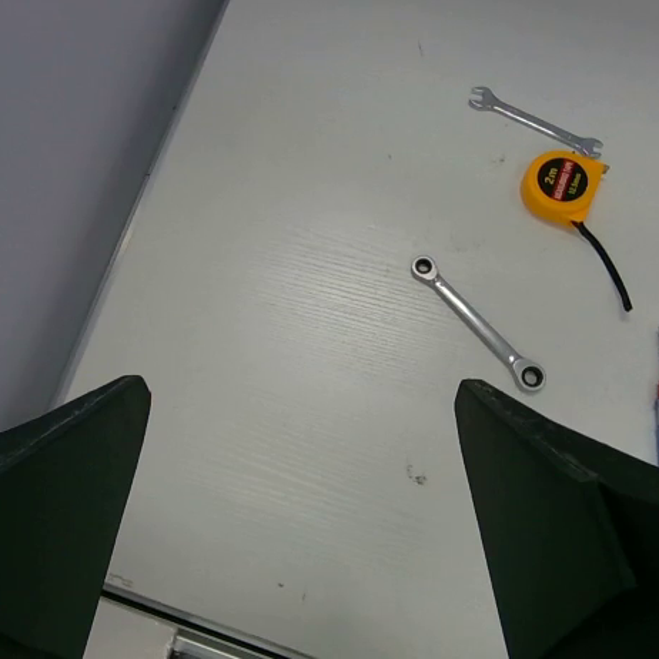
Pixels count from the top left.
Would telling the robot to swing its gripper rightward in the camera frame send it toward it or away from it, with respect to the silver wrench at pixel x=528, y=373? Toward it
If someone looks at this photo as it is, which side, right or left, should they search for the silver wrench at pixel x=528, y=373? Right
